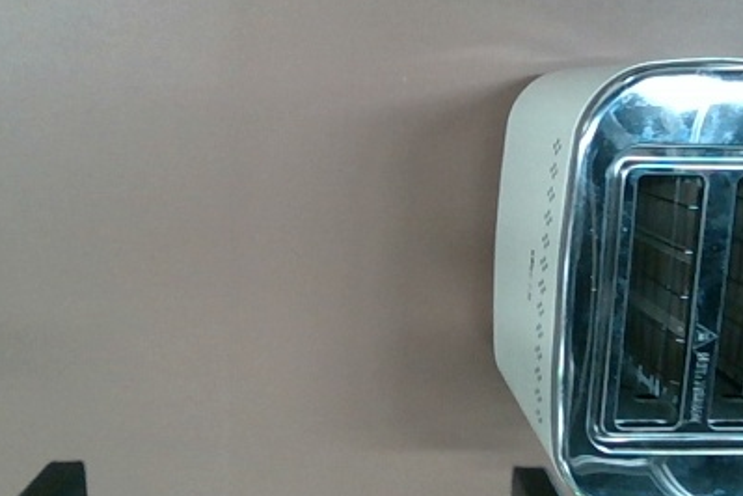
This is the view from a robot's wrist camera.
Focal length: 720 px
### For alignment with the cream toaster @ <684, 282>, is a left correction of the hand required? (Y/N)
N.

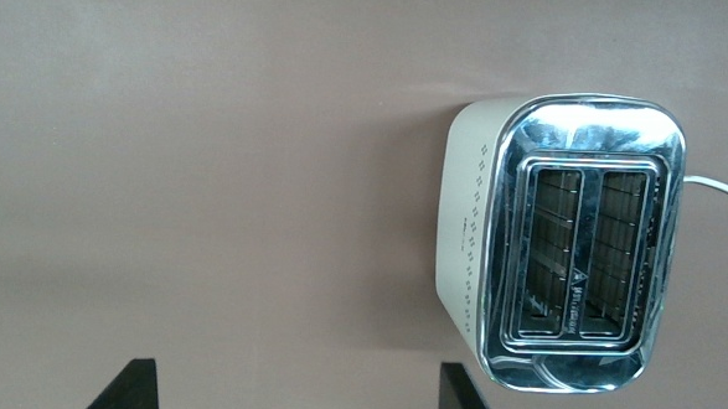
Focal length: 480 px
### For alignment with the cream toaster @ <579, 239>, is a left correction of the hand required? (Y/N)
N.

